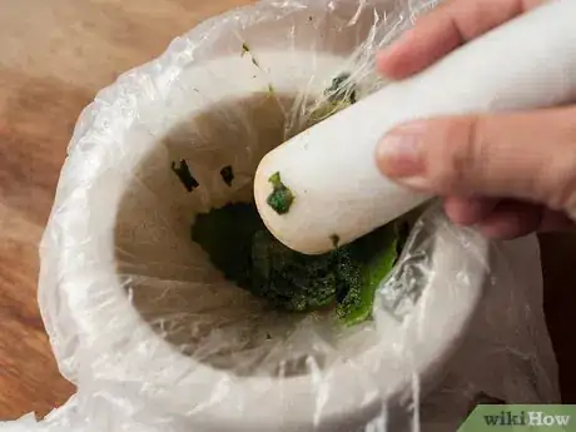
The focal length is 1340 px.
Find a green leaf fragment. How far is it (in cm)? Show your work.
Position in the image: (370, 274)
Edges: (348, 324), (391, 224)
Size in the image = sqrt((391 - 348)**2 + (324 - 224)**2) = 109 px
Physical size ~ 3.2 cm
Distance = focal length * physical size / size in the image = 1340 * 3.2 / 109 = 39.3 cm
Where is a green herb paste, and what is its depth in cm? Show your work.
Position in the image: (294, 268)
Edges: (192, 236), (377, 283)
Size in the image = sqrt((377 - 192)**2 + (283 - 236)**2) = 191 px
Physical size ~ 6.0 cm
Distance = focal length * physical size / size in the image = 1340 * 6.0 / 191 = 42.1 cm
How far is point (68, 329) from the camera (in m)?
0.376
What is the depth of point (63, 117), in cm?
49.4
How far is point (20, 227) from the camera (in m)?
0.467
